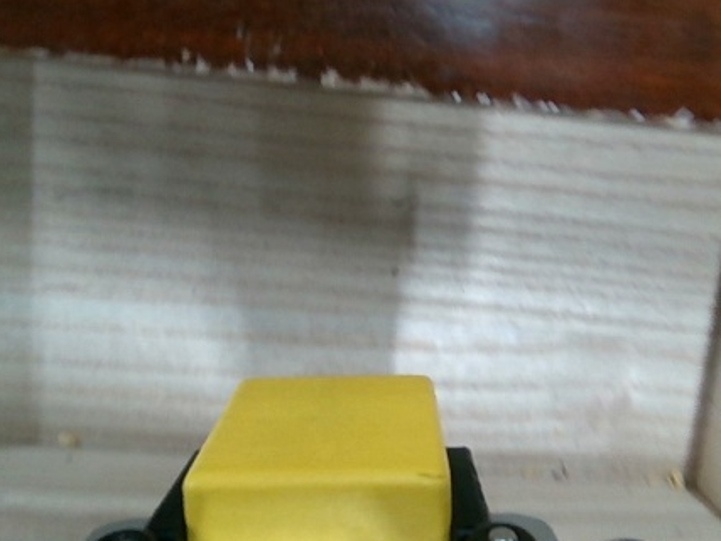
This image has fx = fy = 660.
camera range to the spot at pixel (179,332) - 22cm
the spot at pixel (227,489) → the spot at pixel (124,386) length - 11cm
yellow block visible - Yes
